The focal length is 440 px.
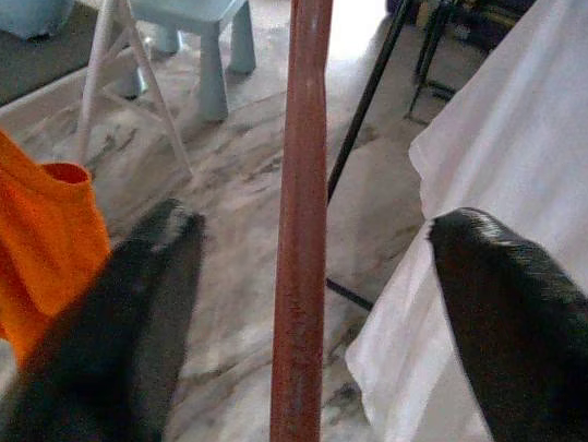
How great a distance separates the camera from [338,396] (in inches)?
31.02

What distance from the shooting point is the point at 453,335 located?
0.09 meters

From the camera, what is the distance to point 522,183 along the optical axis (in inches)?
11.26

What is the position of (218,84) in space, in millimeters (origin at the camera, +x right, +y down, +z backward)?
(-180, -324, -1042)

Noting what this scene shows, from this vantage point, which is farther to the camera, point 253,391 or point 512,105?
point 253,391

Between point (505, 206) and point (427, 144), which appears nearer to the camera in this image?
point (505, 206)

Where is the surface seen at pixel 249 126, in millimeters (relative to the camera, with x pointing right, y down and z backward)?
(-115, -241, -1119)

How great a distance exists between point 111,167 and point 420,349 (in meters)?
0.84

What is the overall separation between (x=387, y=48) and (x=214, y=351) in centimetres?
58.6

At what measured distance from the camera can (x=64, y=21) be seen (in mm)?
660

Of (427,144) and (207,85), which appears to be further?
(207,85)

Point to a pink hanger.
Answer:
(304,171)

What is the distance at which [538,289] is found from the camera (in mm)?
67

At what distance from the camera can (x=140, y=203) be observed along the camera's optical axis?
0.95 meters

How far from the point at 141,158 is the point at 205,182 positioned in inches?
6.65

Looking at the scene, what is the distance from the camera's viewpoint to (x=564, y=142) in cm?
26.0

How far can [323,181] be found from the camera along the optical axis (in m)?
0.09

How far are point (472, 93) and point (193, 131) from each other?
85.7 centimetres
